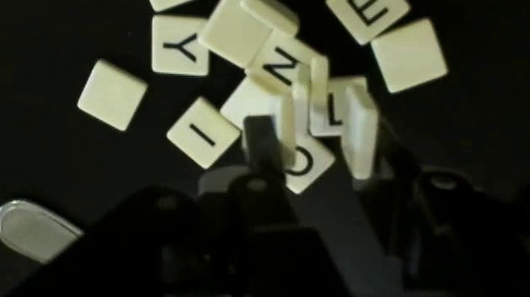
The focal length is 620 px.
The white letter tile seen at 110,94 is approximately 19 mm in width.
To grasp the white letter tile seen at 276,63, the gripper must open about 13 mm.
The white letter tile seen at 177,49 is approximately 16 mm in width.
